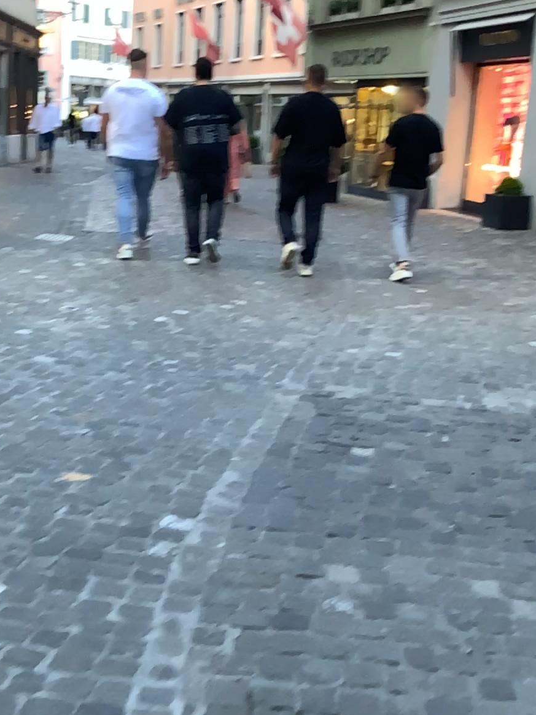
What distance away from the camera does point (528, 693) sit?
227 cm

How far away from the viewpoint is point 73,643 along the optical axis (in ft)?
7.81

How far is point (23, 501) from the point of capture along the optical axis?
3.19m

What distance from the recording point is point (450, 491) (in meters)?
3.54

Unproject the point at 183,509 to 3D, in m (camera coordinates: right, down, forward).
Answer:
(-0.28, 0.50, 3.25)

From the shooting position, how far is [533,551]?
10.0ft

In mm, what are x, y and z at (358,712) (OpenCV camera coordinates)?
(198, 775, 2173)

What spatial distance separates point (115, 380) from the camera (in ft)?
15.4

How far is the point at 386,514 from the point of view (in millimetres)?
3303

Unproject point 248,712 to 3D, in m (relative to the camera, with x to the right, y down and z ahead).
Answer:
(-0.04, 0.77, 2.16)

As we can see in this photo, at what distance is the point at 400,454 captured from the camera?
3909 mm

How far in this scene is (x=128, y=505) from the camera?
3.25 m
